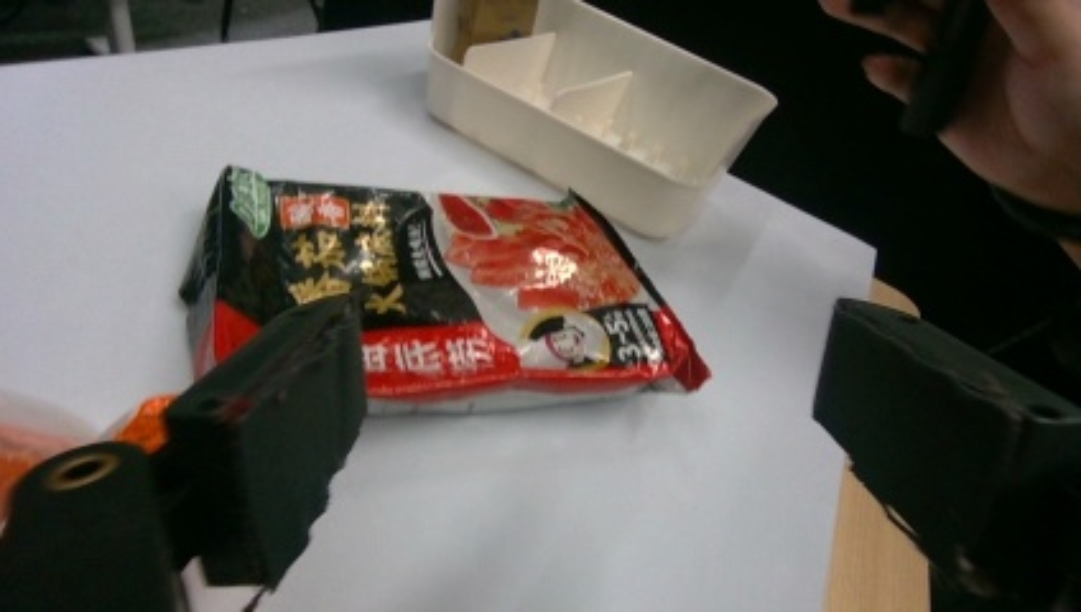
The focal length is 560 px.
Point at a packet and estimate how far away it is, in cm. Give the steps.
Location: (447, 289)
Edges: (185, 280), (676, 317)
Apparent span = √((676 − 185)² + (317 − 280)²) = 492 px
Actual span ≈ 21.3 cm
Depth = focal length × actual span / apparent span = 560 × 21.3 / 492 = 24.2 cm
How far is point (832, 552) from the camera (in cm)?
23.3
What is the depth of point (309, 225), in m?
0.261
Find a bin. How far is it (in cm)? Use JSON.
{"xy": [613, 164], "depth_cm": 35.7}
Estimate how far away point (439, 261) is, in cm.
26.3
